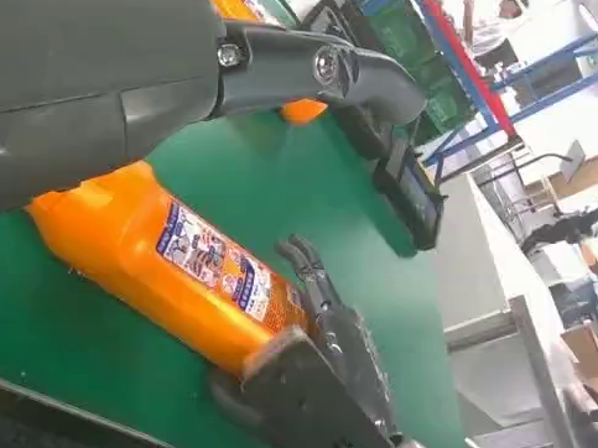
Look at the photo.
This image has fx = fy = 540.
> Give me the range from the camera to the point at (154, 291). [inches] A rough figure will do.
~13 inches
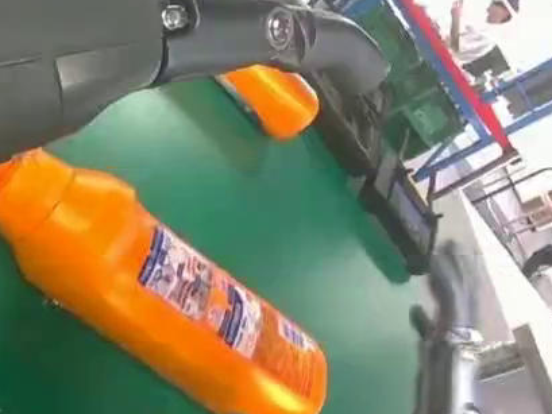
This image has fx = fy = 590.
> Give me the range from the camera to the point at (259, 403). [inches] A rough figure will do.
~15 inches
